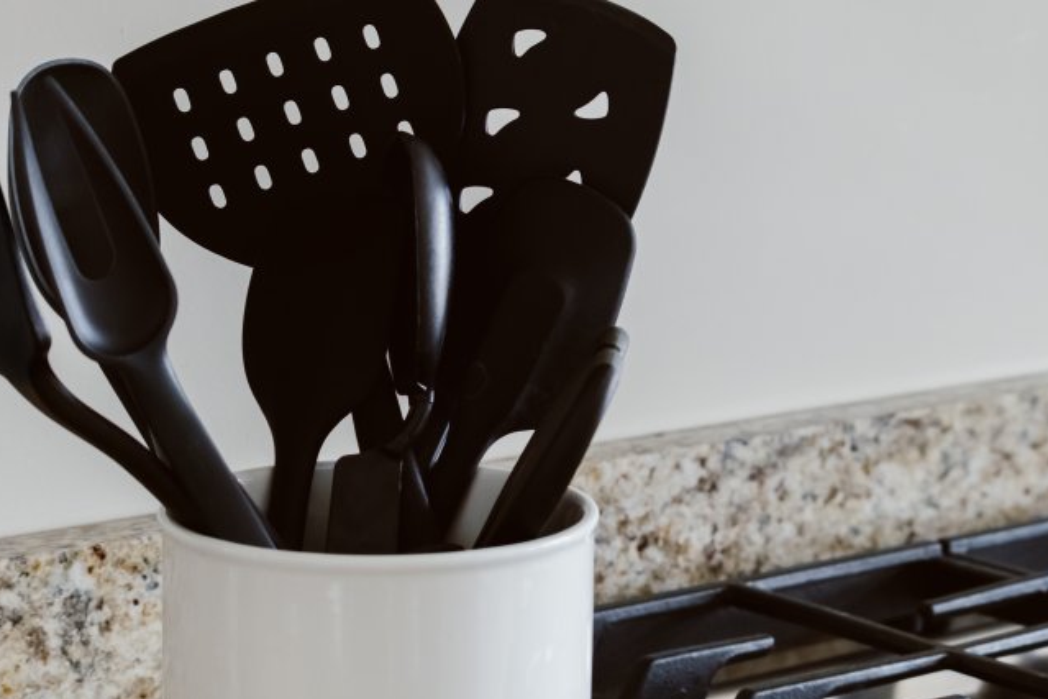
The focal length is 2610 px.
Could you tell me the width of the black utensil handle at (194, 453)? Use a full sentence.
To grasp the black utensil handle at (194, 453), the gripper must open about 1.7 cm.
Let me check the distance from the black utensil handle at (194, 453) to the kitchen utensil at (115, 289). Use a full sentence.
Going straight from the black utensil handle at (194, 453) to the kitchen utensil at (115, 289) covers 6.8 cm.
